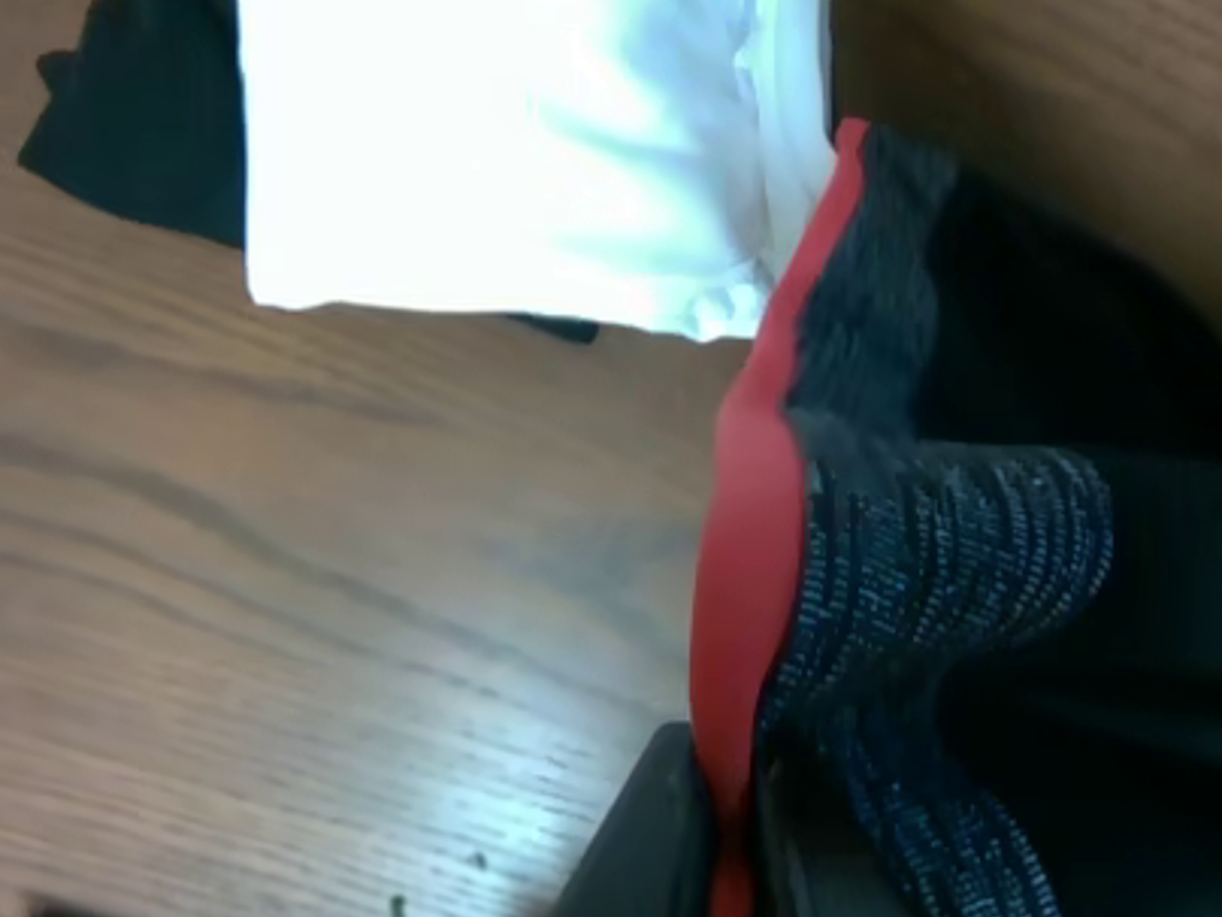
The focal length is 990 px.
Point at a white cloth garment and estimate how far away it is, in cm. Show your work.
Location: (533, 43)
Edges: (246, 108), (827, 108)
Apparent span = 827 − 246 = 581 px
Physical span ≈ 18.2 cm
Distance = focal length × physical span / apparent span = 990 × 18.2 / 581 = 31.0 cm
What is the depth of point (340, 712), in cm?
34.9
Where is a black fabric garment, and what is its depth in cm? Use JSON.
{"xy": [137, 131], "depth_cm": 29.8}
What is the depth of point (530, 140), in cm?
28.7
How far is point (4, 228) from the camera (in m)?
0.35
